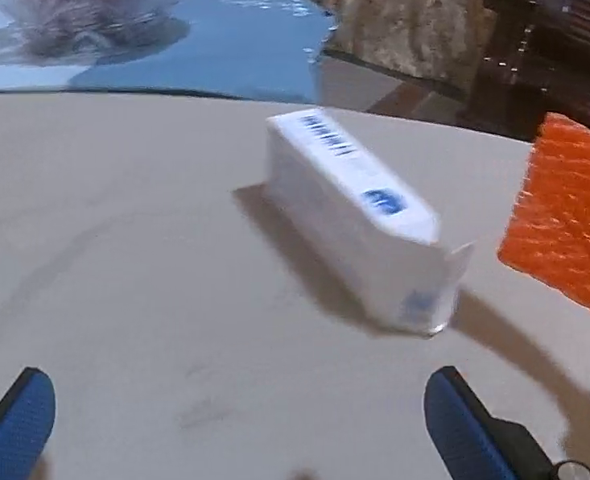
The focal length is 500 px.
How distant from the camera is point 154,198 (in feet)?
0.912

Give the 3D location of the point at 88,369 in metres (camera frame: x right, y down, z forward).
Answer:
(-0.083, 0.053, 0.184)

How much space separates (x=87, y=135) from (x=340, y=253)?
208mm

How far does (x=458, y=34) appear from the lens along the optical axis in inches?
73.42

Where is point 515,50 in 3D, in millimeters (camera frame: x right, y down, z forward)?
(570, -475, 1107)

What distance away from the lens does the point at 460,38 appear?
186.9 centimetres

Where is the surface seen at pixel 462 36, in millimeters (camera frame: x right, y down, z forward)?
(713, -838, 1863)

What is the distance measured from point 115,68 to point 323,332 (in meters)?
0.345

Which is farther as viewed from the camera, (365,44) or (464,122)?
(365,44)

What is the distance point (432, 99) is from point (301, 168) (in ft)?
5.810

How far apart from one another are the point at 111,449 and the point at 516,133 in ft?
4.028

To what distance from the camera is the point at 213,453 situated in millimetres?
166

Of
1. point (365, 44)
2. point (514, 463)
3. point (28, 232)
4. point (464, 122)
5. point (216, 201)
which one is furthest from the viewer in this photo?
point (365, 44)

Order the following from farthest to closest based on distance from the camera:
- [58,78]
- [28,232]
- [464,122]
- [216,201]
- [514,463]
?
[464,122] > [58,78] > [216,201] > [28,232] > [514,463]

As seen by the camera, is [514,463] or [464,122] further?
[464,122]

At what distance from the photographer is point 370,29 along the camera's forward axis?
2020 mm

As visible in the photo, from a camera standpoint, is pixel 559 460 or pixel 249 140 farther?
pixel 249 140

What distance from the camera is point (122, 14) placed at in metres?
0.420

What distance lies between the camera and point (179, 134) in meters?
0.339

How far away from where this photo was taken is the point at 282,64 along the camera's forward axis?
1.546 feet

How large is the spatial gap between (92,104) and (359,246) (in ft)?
0.881

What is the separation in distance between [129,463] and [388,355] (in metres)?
0.118

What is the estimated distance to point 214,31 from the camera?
54.7cm
